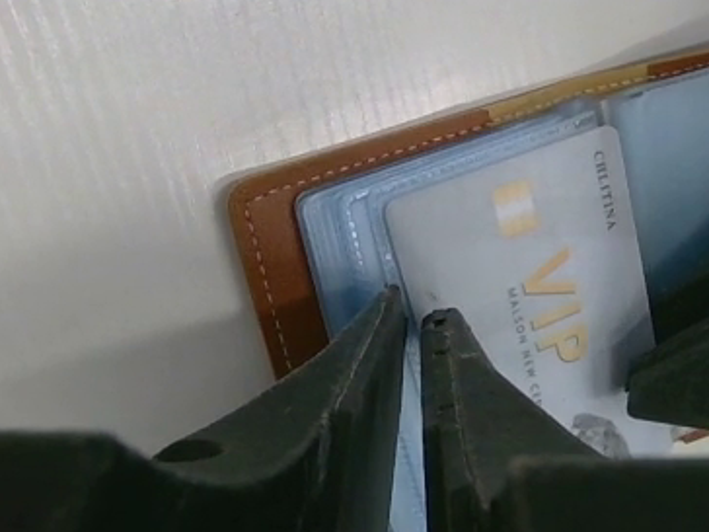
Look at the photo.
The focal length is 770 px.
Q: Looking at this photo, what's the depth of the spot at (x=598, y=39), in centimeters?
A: 16.8 cm
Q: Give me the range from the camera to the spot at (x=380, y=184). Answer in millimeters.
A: 148 mm
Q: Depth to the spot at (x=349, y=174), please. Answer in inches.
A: 5.9 in
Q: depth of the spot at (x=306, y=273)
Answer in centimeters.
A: 15.0 cm
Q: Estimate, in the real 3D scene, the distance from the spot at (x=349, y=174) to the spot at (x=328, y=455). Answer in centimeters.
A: 7.4 cm
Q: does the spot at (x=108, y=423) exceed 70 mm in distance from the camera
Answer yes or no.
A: yes
